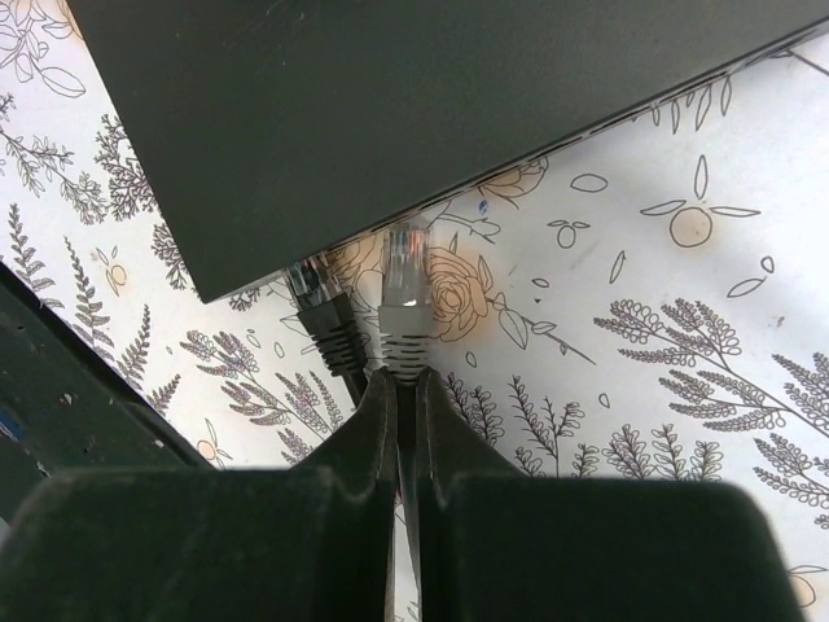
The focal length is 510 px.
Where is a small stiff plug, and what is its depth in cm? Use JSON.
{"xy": [404, 310], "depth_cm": 13.9}
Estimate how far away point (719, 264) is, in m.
0.12
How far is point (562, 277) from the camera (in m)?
0.13
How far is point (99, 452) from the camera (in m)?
0.22
